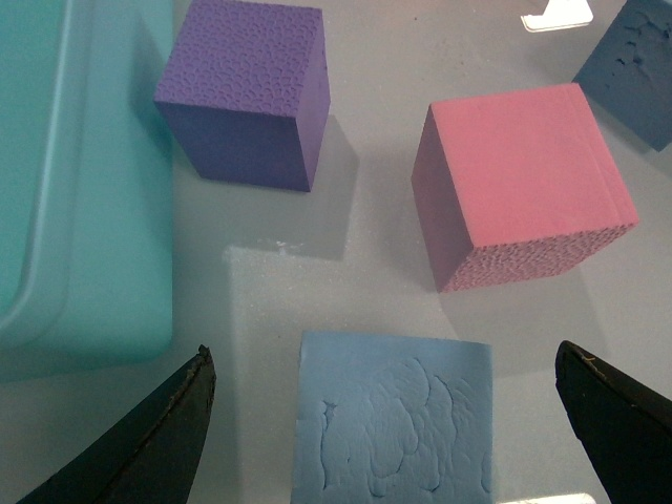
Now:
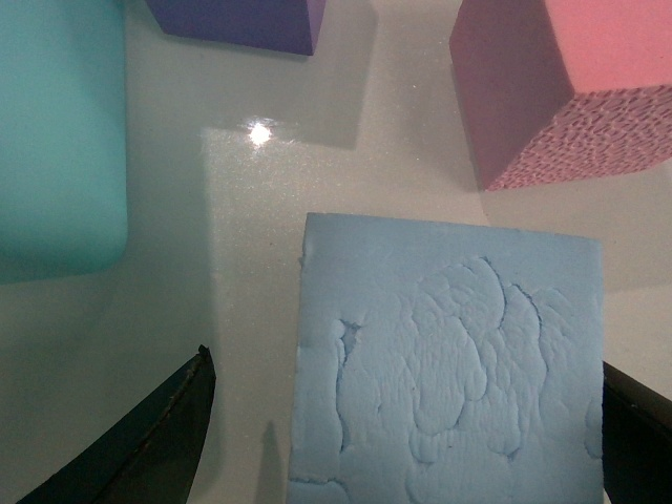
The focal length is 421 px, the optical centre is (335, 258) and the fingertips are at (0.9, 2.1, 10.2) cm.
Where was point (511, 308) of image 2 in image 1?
[433, 392]
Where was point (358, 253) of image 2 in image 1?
[335, 357]
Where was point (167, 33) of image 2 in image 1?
[202, 176]
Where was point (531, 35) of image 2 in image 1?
[451, 200]
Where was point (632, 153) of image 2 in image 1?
[541, 267]
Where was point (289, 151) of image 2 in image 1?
[293, 263]
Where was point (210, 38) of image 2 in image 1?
[234, 180]
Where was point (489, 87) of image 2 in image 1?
[435, 222]
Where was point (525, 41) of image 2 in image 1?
[448, 203]
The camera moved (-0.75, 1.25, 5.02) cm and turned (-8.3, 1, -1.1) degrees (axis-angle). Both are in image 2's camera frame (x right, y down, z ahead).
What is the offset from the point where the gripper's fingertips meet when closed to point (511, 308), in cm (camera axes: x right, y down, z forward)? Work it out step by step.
Same point in image 1: (433, 392)
Lens distortion: small
Without the rotation = (433, 392) rotated by (8.3, -1, 1.1) degrees = (420, 329)
Disparity in x = 420 − 511 = -91 px
Pixels from centre = 420 − 335 = 85 px
Depth = (focal length × move right − pixels from centre × move ahead) ÷ disparity = (421 × (-0.75) − 85 × 5.02) ÷ (-91) = (-315.75 − 426.7) ÷ (-91) = -742.45 ÷ (-91) = 8.2 cm
Right of the camera = (x − centre x) × depth ÷ focal length = (511 − 335) × 8.2 ÷ 421 = 3.4 cm
Down from the camera = (y − centre y) × depth ÷ focal length = (308 − 258) × 8.2 ÷ 421 = 1.0 cm
Offset = (right, down, depth) − fingertips = (3.4, 1.0, 8.2) − (0.9, 2.1, 10.2) = (2.5, -1.1, -2.0) cm
If I closed now, would that point be between the fingertips? no
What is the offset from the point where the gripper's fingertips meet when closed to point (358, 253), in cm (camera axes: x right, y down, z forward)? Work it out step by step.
Same point in image 1: (335, 357)
Lens distortion: small
Without the rotation = (335, 357) rotated by (8.3, -1, 1.1) degrees = (326, 294)
Disparity in y = 294 − 253 = 41 px
Pixels from centre = 294 − 258 = 36 px
Depth = (focal length × move down − pixels from centre × move ahead) ÷ disparity = (421 × 1.25 − 36 × 5.02) ÷ 41 = (526.25 − 180.72) ÷ 41 = 345.53 ÷ 41 = 8.4 cm
Right of the camera = (x − centre x) × depth ÷ focal length = (358 − 335) × 8.4 ÷ 421 = 0.5 cm
Down from the camera = (y − centre y) × depth ÷ focal length = (253 − 258) × 8.4 ÷ 421 = -0.1 cm
Offset = (right, down, depth) − fingertips = (0.5, -0.1, 8.4) − (0.9, 2.1, 10.2) = (-0.4, -2.2, -1.8) cm
If I closed now, would that point be between the fingertips? no
